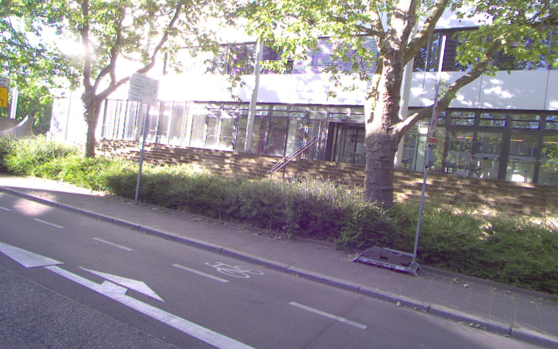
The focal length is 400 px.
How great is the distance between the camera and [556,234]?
25.6 ft

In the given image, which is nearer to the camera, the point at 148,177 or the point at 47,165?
the point at 148,177

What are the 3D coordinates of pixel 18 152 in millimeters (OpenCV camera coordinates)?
(-9749, -777, 14401)

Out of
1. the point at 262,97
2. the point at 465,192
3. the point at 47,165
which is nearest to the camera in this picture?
the point at 47,165

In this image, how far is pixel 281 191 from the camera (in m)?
9.71

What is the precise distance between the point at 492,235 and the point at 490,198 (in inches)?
254

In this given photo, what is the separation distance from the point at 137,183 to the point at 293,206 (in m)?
5.41

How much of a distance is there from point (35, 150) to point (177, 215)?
7.75 m

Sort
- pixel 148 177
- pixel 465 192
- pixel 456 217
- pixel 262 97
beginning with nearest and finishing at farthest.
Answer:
pixel 456 217 < pixel 148 177 < pixel 465 192 < pixel 262 97

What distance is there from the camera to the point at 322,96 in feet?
74.7

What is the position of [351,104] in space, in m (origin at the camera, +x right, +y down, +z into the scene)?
(3.92, -3.66, 21.93)

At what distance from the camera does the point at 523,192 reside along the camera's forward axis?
13997 millimetres

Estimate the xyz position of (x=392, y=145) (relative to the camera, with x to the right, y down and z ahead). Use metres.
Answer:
(2.42, -0.59, 8.73)

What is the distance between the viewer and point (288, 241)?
28.7 feet

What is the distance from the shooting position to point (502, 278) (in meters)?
7.20

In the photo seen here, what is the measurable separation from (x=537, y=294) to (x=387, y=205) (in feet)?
9.75

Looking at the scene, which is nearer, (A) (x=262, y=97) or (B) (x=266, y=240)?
(B) (x=266, y=240)

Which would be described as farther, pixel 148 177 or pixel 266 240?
pixel 148 177

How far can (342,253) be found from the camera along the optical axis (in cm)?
818

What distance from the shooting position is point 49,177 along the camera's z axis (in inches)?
529

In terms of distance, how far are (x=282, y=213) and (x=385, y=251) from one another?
2.55 m

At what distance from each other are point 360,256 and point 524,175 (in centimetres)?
1389

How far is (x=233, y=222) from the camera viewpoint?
9.75m
